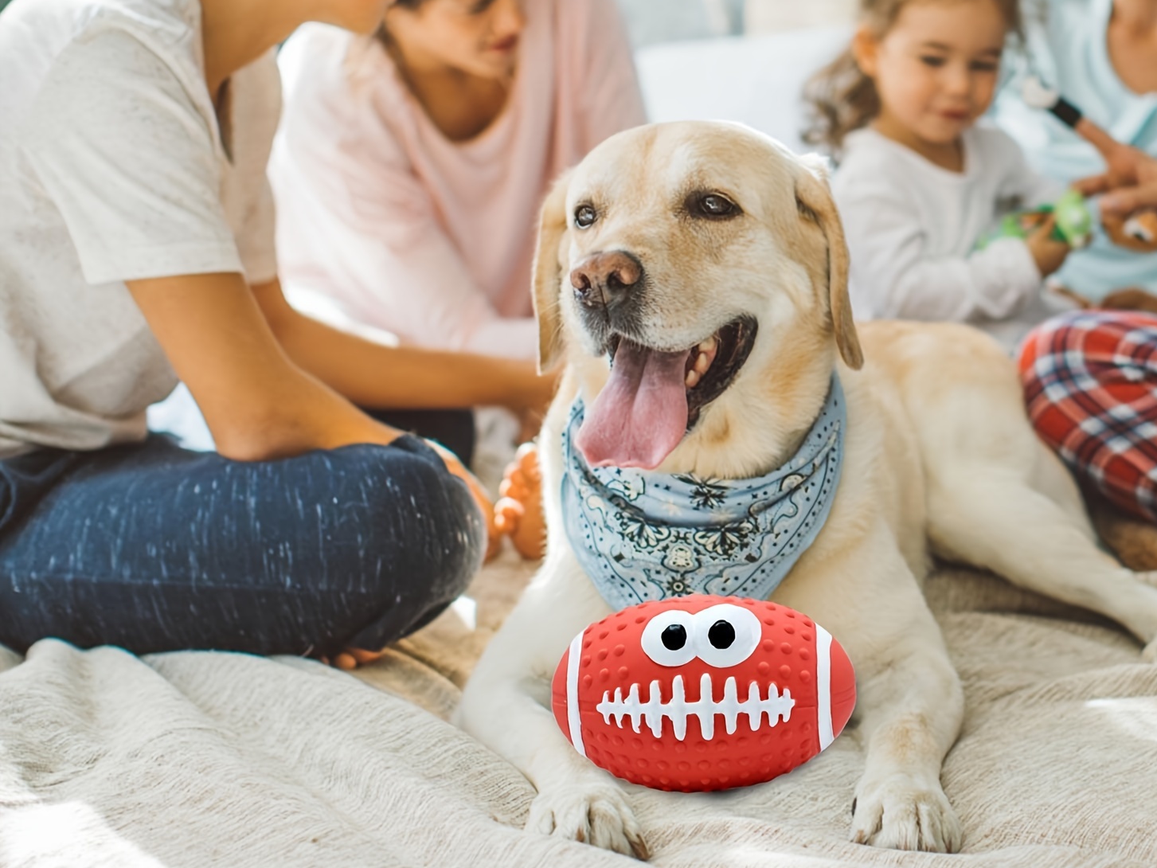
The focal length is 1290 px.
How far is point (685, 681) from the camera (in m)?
1.229
